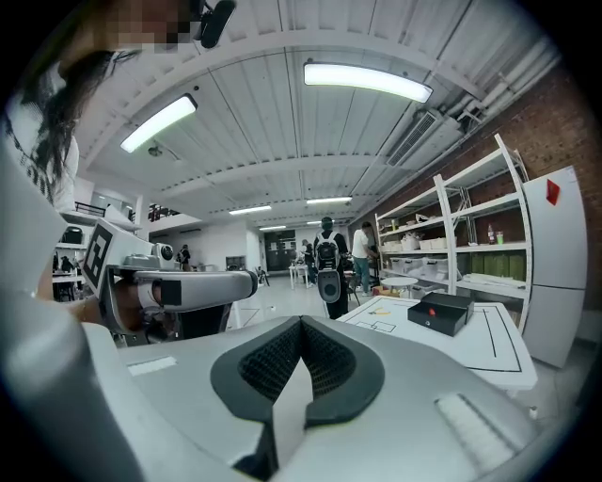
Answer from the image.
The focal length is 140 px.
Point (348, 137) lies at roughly 1.89 m from the camera.
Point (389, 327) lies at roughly 0.52 m from the camera.
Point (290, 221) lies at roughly 5.58 m from the camera.
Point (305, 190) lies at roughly 3.81 m from the camera.
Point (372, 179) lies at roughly 3.27 m from the camera.
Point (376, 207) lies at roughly 4.40 m from the camera.
